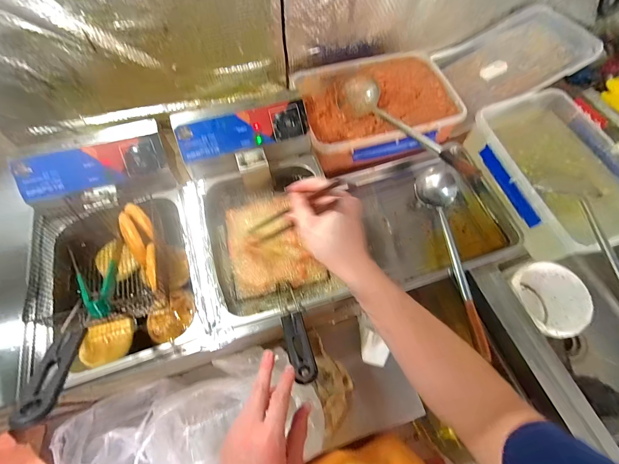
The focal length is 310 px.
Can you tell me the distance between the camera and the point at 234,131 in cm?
60.8

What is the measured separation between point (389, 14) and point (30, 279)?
0.99 meters

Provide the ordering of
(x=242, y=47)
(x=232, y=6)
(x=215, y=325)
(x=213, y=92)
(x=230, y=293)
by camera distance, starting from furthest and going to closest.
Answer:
(x=213, y=92), (x=242, y=47), (x=232, y=6), (x=230, y=293), (x=215, y=325)

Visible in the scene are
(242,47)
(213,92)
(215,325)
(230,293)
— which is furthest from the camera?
(213,92)

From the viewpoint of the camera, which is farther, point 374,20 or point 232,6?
point 374,20

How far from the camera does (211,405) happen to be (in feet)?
2.06

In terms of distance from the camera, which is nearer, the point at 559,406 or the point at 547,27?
the point at 559,406

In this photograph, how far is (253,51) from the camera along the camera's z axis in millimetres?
798

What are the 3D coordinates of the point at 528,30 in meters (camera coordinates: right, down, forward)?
(0.612, -0.563, 0.865)

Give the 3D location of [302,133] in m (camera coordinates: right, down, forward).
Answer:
(-0.015, -0.203, 0.638)

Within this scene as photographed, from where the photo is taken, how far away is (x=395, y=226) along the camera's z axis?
0.92 meters

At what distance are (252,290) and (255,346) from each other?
0.12 metres

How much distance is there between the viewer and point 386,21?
2.675 feet

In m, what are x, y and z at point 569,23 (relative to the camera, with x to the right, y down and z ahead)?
(0.689, -0.553, 0.822)

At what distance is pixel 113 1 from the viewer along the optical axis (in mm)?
611

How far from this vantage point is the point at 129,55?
0.70 meters

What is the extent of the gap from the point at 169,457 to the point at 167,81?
82.9cm

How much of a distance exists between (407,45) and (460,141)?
31.6 centimetres

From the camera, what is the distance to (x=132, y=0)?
62.1 cm

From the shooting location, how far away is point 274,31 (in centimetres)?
76.4

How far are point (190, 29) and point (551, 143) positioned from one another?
0.93 m

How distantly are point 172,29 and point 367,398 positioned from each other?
3.356 feet

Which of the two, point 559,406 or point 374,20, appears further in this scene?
point 374,20
